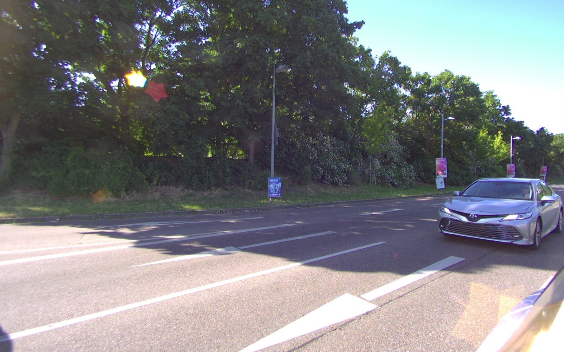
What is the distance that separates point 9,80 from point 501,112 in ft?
191

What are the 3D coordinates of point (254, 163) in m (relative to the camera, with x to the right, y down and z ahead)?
(-1.76, -0.80, 19.04)

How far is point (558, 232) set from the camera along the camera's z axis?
772cm

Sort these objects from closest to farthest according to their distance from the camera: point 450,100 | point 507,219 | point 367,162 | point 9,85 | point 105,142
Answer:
point 507,219 → point 9,85 → point 105,142 → point 367,162 → point 450,100

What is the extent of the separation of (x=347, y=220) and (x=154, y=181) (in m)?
9.03

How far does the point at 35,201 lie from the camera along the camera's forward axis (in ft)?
34.1

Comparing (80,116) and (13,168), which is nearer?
(13,168)

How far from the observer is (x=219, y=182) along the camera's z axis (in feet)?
50.3

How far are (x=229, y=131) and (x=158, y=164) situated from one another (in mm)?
4598

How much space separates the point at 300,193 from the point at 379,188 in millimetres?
7776

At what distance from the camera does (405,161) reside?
2900 cm

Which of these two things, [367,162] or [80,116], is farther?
[367,162]

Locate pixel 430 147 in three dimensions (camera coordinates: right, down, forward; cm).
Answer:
(1551, -284, 3081)

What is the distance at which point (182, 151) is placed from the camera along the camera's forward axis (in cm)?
1315

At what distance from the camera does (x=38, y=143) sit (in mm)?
13224

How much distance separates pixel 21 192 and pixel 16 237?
225 inches

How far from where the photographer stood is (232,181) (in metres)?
15.9

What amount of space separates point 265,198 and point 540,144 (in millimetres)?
53106

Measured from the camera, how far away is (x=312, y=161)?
2032 cm

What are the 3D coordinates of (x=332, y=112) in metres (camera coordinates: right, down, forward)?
(2.64, -3.21, 15.29)

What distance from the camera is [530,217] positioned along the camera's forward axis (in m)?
5.84

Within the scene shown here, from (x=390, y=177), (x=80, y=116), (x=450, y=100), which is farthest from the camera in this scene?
(x=450, y=100)

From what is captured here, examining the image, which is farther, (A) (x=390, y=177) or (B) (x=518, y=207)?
(A) (x=390, y=177)
